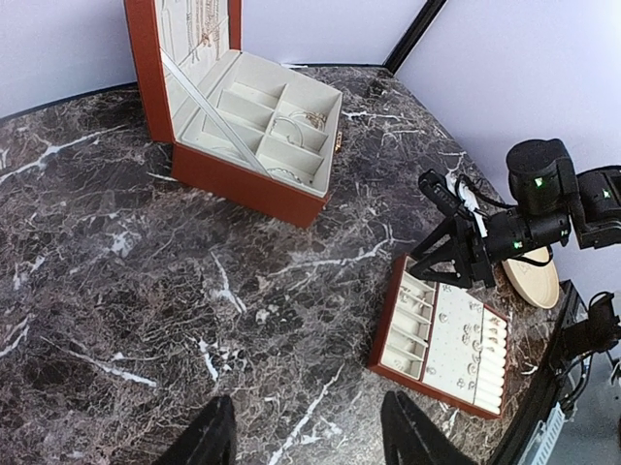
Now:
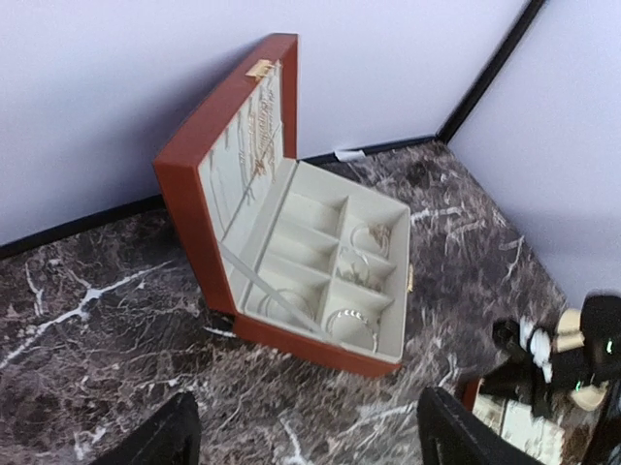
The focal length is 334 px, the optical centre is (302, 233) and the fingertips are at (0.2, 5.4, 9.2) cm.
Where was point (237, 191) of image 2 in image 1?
[183, 43]
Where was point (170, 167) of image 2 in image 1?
out of view
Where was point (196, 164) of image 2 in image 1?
out of view
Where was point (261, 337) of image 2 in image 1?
[197, 172]
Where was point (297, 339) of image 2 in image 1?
[230, 166]
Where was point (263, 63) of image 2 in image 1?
out of view
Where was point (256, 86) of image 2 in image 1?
out of view
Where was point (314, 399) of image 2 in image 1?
[245, 238]
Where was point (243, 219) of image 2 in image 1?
[187, 71]
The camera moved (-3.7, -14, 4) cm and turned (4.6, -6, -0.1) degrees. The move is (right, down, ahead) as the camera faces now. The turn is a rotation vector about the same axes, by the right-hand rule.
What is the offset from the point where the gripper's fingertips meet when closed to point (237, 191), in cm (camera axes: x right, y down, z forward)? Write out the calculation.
Same point in image 1: (183, 43)
Lens distortion: too large to triangulate
Depth by eye ≈ 29.0 cm
Right of the camera ≈ -5.8 cm
Down from the camera ≈ -3.8 cm
Offset = (right, down, depth) - fingertips = (-5.8, -3.8, 29.0) - (0.2, 5.4, 9.2) = (-6.0, -9.2, 19.8) cm
Is that point where the fingertips would close? no
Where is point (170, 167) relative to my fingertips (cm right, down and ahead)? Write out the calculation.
Same point in image 1: out of view, so can't triangulate
Depth by eye ≈ 16.3 cm
Right of the camera ≈ -6.9 cm
Down from the camera ≈ -3.5 cm
Offset = (right, down, depth) - fingertips = (-6.9, -3.5, 16.3) - (0.2, 5.4, 9.2) = (-7.1, -8.9, 7.1) cm
Is that point where the fingertips would close? no
